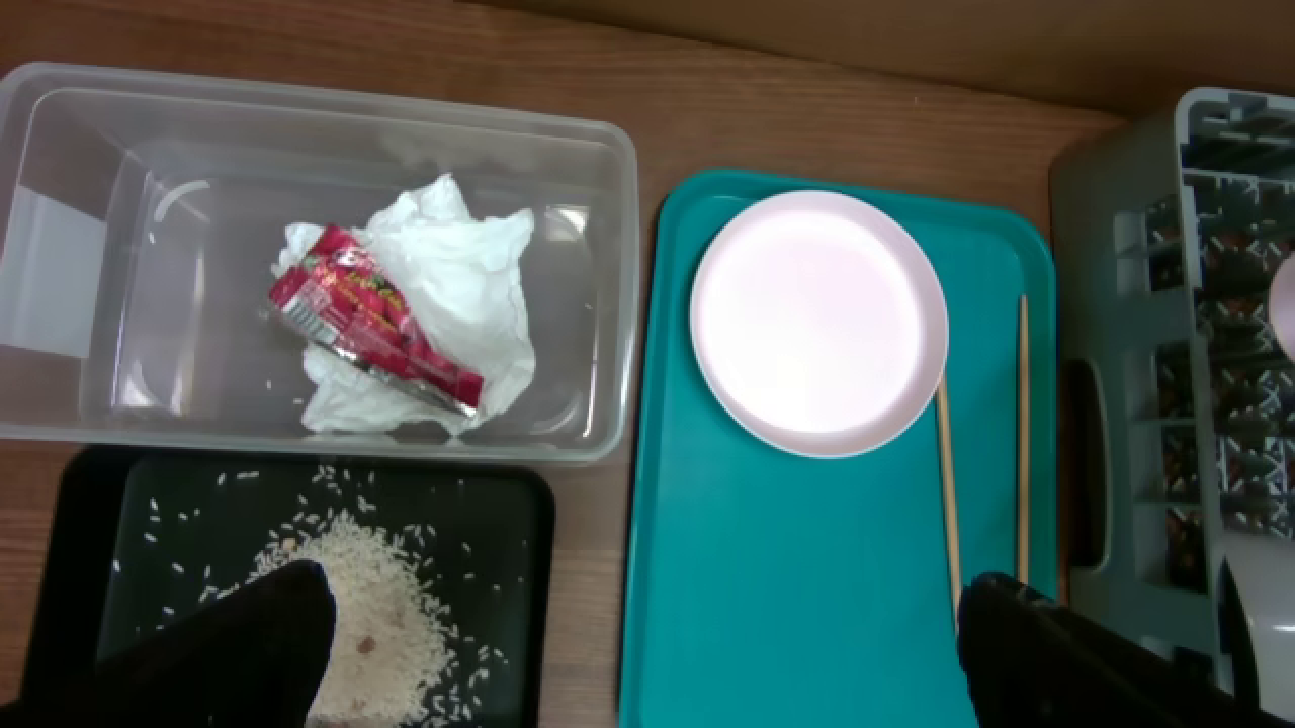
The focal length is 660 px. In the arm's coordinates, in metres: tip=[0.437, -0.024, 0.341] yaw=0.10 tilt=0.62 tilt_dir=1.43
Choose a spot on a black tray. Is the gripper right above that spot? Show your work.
Black tray: pixel (488, 504)
Spot straight below the gripper: (556, 491)
Gap right in the image ≈ -0.043 m
Gap up in the image ≈ -0.009 m
Image right, in the arm's axes = (cos(yaw), sin(yaw)) = (cos(0.10), sin(0.10)) = (0.995, 0.100)
Image up, in the arm's axes = (-sin(yaw), cos(yaw)) = (-0.100, 0.995)
Move = gap right × image right + gap up × image up = -0.043 × (0.995, 0.100) + (-0.009) × (-0.100, 0.995) = (-0.042, -0.013) m
New position = tip + move = (0.437, -0.024) + (-0.042, -0.013) = (0.395, -0.037) m
Distance to move = √((-0.042)² + (-0.013)²) = 0.044 m
Lined up (within 0.02 m)? 0.044 ≥ 0.02, so no
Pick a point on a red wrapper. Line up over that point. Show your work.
Red wrapper: pixel (334, 296)
Spot straight below the gripper: (556, 491)
Gap right in the image ≈ -0.133 m
Gap up in the image ≈ 0.112 m
Image right, in the arm's axes = (cos(yaw), sin(yaw)) = (cos(0.10), sin(0.10)) = (0.995, 0.100)
Image up, in the arm's axes = (-sin(yaw), cos(yaw)) = (-0.100, 0.995)
Move = gap right × image right + gap up × image up = -0.133 × (0.995, 0.100) + 0.112 × (-0.100, 0.995) = (-0.144, 0.098) m
New position = tip + move = (0.437, -0.024) + (-0.144, 0.098) = (0.293, 0.074) m
Distance to move = √((-0.144)² + 0.098²) = 0.174 m
Lined up to begin with (within 0.02 m)? 0.174 ≥ 0.02, so no
